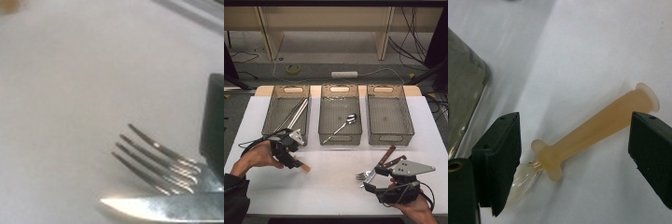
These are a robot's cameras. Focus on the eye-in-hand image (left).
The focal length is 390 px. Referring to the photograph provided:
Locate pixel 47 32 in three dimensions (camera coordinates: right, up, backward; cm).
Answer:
(-4.8, 5.8, -28.1)

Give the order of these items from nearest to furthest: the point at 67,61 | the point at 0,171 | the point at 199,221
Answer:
the point at 199,221
the point at 0,171
the point at 67,61

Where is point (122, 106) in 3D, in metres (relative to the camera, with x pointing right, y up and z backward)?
(0.006, 0.004, -0.236)

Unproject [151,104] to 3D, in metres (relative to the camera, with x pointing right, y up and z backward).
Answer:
(0.022, 0.005, -0.235)

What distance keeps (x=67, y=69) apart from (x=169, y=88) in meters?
0.067

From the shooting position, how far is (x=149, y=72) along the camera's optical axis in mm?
250

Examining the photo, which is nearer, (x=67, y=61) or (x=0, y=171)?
(x=0, y=171)

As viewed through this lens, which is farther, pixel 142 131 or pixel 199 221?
pixel 142 131

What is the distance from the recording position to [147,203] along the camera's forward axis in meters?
0.196

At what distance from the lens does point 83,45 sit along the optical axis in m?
0.270

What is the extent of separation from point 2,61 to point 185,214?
0.156 m

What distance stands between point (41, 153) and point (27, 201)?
1.14 inches

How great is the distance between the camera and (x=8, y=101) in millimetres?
244

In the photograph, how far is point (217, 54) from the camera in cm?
25.5

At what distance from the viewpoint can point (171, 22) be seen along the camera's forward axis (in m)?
0.277

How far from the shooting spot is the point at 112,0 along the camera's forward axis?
0.297 metres

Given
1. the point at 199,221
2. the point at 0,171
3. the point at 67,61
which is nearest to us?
the point at 199,221

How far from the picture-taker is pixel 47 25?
0.936 feet

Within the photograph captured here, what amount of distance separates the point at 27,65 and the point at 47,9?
60 millimetres

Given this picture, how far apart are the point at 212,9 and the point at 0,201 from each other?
0.191 meters

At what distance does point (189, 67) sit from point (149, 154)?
2.68 inches

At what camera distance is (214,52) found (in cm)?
25.7

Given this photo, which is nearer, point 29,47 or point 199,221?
point 199,221
